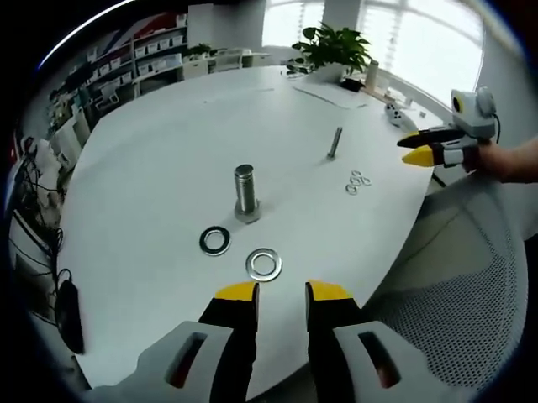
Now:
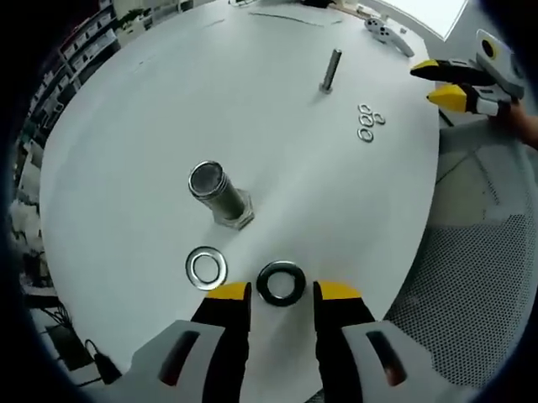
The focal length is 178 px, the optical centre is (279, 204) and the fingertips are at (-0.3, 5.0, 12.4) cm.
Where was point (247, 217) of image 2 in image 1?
[255, 216]
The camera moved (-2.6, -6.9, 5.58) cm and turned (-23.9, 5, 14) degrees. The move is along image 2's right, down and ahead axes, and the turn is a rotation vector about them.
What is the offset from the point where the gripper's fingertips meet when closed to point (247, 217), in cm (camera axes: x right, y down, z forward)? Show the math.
Match in image 1: (255, 216)
Lens distortion: small
With the camera's turn undone = (255, 216) rotated by (23.9, -5, -14) degrees = (231, 148)
Shift in y = 148 - 217 = -69 px
Pixels from centre = 148 - 204 = -56 px
Depth = (focal length * move down - pixels from centre * move ahead) / shift = (178 * (-6.9) - (-56) * 5.58) / (-69) = (-1228.2 - (-312.48)) / (-69) = -915.72 / (-69) = 13.3 cm
Right of the camera = (x - centre x) * depth / focal length = (247 - 279) * 13.3 / 178 = -2.4 cm
Down from the camera = (y - centre y) * depth / focal length = (217 - 204) * 13.3 / 178 = 1.0 cm
From the fingertips = (right, down, depth) - fingertips = (-2.4, 1.0, 13.3) - (-0.3, 5.0, 12.4) = (-2.1, -4.0, 0.9) cm
Between the fingers? no
